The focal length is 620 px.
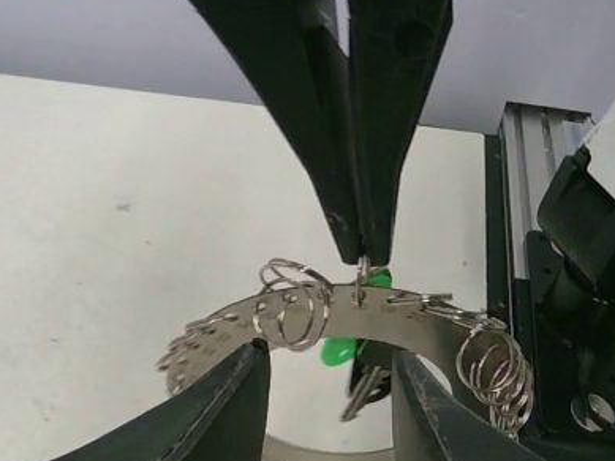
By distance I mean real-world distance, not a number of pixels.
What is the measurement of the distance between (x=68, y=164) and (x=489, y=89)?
43.6 centimetres

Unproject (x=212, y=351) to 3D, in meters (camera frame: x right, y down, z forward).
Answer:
(-0.032, 0.041, 0.212)

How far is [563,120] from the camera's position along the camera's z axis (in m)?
0.68

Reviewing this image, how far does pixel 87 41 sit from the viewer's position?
2.405 ft

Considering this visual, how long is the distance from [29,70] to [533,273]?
2.043 feet

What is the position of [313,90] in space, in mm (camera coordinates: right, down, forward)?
(2, -31, 142)

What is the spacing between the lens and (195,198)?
1.865ft

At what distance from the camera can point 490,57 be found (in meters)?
0.66

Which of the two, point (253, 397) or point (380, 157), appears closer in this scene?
point (253, 397)

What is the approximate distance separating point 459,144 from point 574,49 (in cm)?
15.0

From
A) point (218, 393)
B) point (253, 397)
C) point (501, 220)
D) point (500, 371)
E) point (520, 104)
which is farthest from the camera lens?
point (520, 104)

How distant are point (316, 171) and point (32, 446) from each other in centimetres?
32.7

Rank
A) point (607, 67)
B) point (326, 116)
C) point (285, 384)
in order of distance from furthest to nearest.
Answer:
point (607, 67) > point (285, 384) > point (326, 116)

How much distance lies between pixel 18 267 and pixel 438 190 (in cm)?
36.8

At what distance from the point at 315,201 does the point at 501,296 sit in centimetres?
18.5

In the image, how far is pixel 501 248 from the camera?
53.2 centimetres

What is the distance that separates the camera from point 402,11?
123 mm

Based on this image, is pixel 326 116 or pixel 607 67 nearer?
pixel 326 116

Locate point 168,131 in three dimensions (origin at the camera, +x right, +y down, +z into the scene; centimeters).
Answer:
(-13.8, -9.7, 64.2)

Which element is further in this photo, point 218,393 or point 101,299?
point 101,299

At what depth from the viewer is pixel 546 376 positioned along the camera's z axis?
0.42m

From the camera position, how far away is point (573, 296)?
1.377ft

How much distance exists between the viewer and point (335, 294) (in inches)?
7.82
